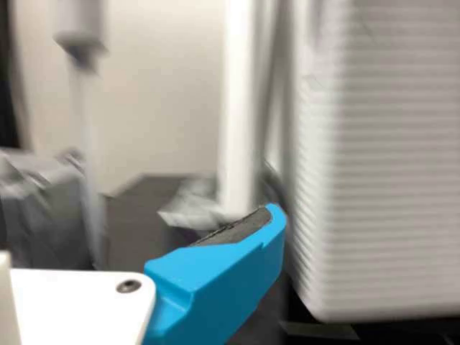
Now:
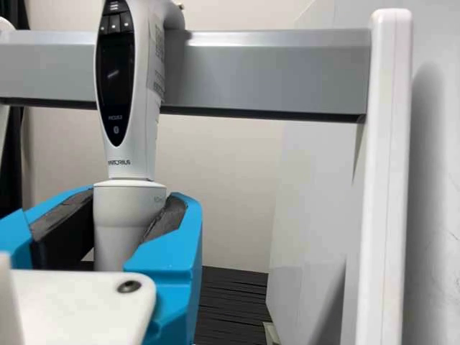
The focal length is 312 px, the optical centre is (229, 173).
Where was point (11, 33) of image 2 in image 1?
out of view
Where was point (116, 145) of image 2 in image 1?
out of view
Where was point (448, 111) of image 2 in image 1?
out of view
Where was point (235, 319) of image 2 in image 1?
hidden
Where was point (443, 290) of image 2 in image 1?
[298, 23]
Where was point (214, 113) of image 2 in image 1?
out of view
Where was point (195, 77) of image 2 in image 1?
out of view
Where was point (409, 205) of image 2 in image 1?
out of view
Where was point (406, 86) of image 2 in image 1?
out of view
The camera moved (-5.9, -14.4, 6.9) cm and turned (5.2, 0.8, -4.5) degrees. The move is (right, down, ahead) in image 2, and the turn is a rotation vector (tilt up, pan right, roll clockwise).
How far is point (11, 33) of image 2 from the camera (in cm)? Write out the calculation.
In image 1: out of view, so can't triangulate
Estimated depth ≈ 22.2 cm
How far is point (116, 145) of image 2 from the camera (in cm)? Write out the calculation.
In image 1: out of view, so can't triangulate
Estimated depth ≈ 11.8 cm
